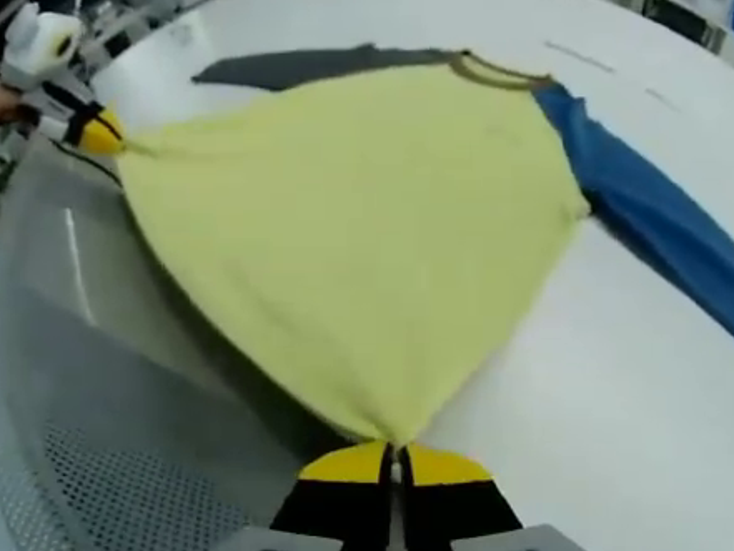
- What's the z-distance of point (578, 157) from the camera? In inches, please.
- It's roughly 10.7 in from the lens.
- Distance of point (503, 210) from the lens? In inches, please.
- 9.8 in or so.
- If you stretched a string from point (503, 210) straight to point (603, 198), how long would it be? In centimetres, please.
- ~9.2 cm
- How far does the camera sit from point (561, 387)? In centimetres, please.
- Looks like 18.1 cm.
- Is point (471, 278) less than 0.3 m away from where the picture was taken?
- Yep.
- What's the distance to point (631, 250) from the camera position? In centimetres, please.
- The depth is 21.8 cm.
